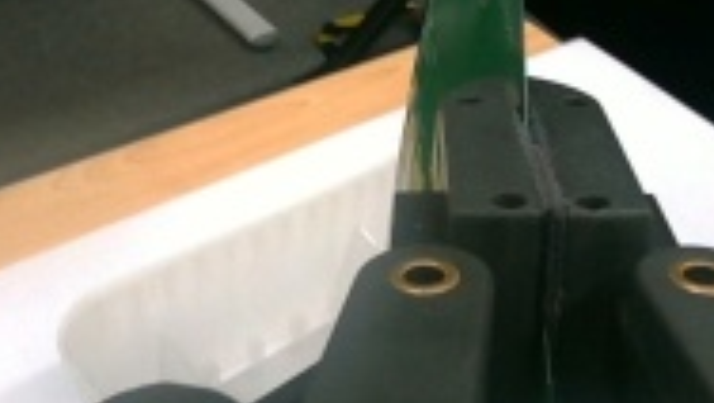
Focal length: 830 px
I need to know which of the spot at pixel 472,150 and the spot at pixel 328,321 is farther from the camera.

the spot at pixel 328,321

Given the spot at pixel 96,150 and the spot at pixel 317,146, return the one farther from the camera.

the spot at pixel 96,150

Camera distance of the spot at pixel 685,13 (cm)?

about 118.5 centimetres

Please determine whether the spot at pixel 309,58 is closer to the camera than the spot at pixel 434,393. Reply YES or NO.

NO

